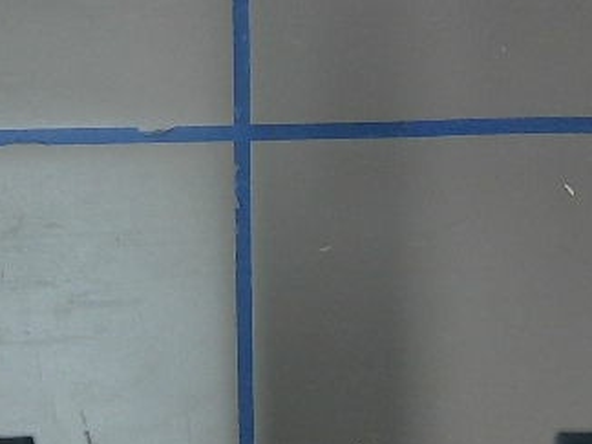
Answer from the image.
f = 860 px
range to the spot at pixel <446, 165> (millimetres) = 537
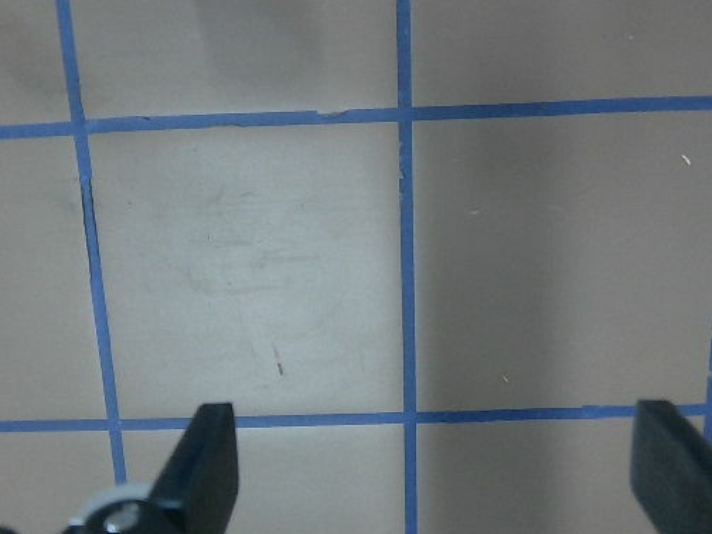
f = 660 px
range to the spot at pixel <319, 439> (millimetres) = 536
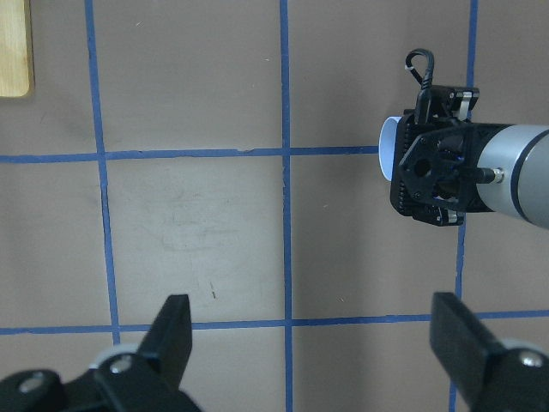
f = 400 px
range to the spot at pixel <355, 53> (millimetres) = 504
